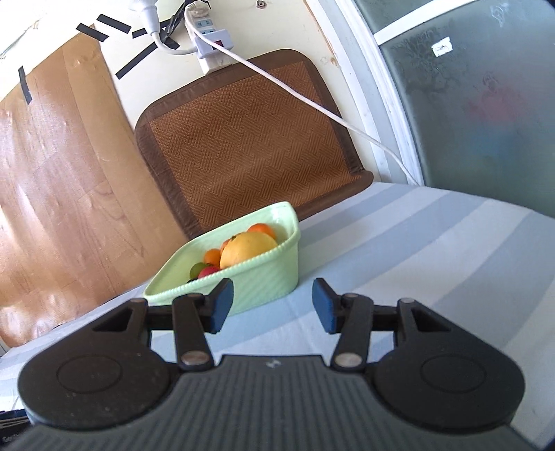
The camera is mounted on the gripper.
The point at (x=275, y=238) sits 0.344 m from the camera.
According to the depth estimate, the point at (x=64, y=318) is 0.440 m from the camera.
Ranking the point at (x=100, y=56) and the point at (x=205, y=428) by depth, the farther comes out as the point at (x=100, y=56).
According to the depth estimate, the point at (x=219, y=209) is 0.473 m from the camera.
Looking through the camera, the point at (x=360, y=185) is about 0.455 m away.
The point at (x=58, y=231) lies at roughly 0.416 m from the camera.
